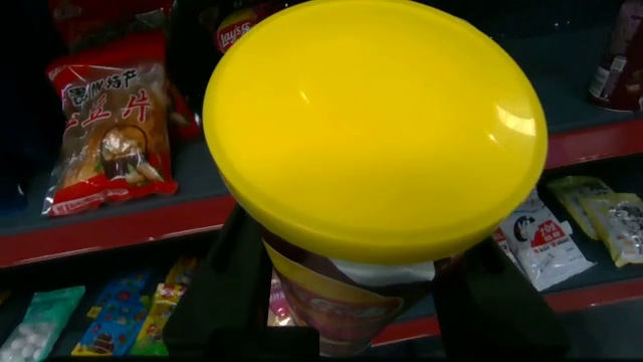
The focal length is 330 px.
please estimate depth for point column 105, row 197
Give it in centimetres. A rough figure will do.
approx. 44cm

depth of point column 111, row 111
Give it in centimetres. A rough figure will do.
approx. 46cm

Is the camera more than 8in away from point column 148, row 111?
yes

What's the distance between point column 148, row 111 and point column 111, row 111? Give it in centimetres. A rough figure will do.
approx. 5cm

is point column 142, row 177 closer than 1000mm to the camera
yes

